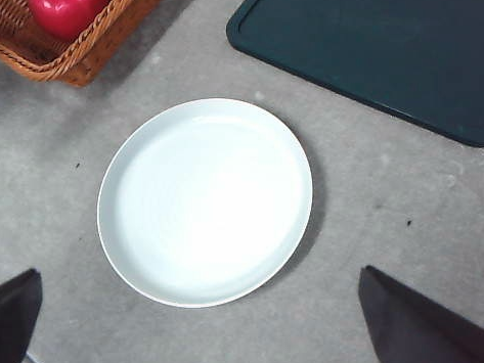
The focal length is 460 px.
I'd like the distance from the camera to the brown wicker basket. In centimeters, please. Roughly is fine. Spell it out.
Forty-four centimetres.
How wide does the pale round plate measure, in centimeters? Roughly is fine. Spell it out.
Nineteen centimetres.
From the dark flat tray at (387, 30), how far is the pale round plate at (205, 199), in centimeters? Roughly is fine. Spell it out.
Twenty-two centimetres.
